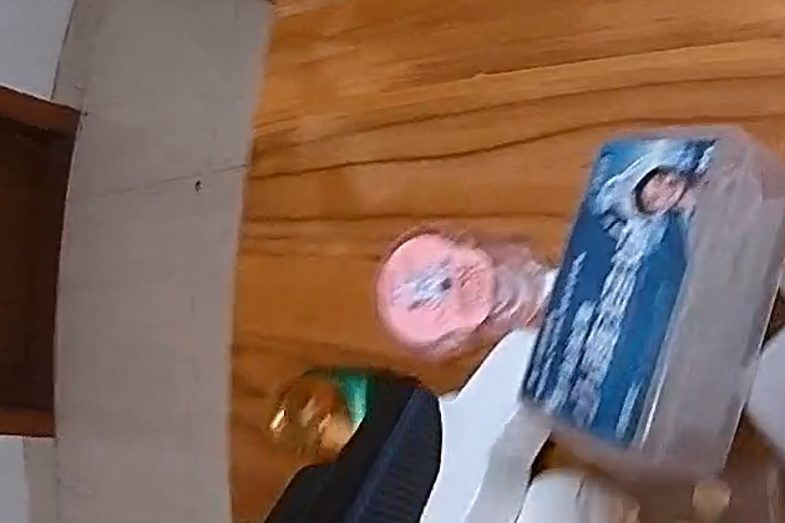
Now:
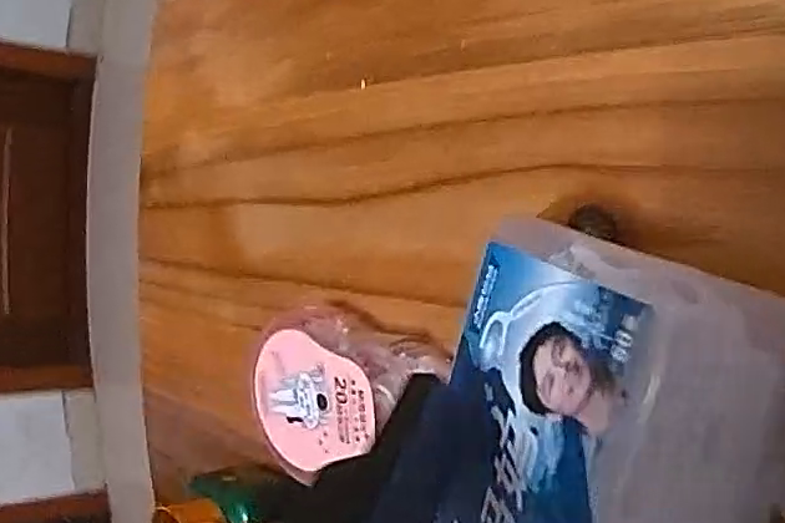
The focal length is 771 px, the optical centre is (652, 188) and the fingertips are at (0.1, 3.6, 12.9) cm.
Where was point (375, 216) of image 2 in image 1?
[486, 162]
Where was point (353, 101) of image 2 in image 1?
[470, 87]
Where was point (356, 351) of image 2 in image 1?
[480, 245]
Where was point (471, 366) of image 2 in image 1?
[591, 215]
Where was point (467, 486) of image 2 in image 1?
[592, 278]
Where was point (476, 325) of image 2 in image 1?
[595, 191]
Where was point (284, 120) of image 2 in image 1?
[406, 102]
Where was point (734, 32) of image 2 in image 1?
[746, 37]
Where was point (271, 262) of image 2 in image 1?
[387, 204]
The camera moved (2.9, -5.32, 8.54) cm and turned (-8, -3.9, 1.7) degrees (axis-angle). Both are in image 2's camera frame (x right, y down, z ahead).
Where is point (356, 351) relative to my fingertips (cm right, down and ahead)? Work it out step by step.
Same point in image 1: (480, 245)
Lens distortion: large, but it has little effect on this depth
With the camera's turn undone = (480, 245) rotated by (8, 3.9, -1.7) degrees = (535, 141)
Disparity in y = 141 - 351 = -210 px
Pixels from centre = 141 - 188 = -47 px
Depth = (focal length * move down - pixels from centre * move ahead) / disparity = (771 * (-5.32) - (-47) * 8.54) / (-210) = (-4101.72 - (-401.38)) / (-210) = -3700.34 / (-210) = 17.6 cm
Right of the camera ≈ -7.2 cm
Down from the camera ≈ 4.0 cm
Offset = (right, down, depth) - fingertips = (-7.2, 4.0, 17.6) - (0.1, 3.6, 12.9) = (-7.3, 0.4, 4.7) cm
If I closed now, would that point be between the fingertips? no
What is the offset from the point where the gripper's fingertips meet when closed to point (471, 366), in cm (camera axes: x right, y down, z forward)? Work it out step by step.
Same point in image 1: (591, 215)
Lens distortion: small
With the camera's turn undone = (591, 215) rotated by (8, 3.9, -1.7) degrees = (643, 108)
Disparity in y = 108 - 366 = -258 px
Pixels from centre = 108 - 188 = -80 px
Depth = (focal length * move down - pixels from centre * move ahead) / disparity = (771 * (-5.32) - (-80) * 8.54) / (-258) = (-4101.72 - (-683.2)) / (-258) = -3418.52 / (-258) = 13.3 cm
Right of the camera ≈ -3.2 cm
Down from the camera ≈ 3.2 cm
Offset = (right, down, depth) - fingertips = (-3.2, 3.2, 13.3) - (0.1, 3.6, 12.9) = (-3.3, -0.4, 0.4) cm
If I closed now, would that point be between the fingertips? maybe
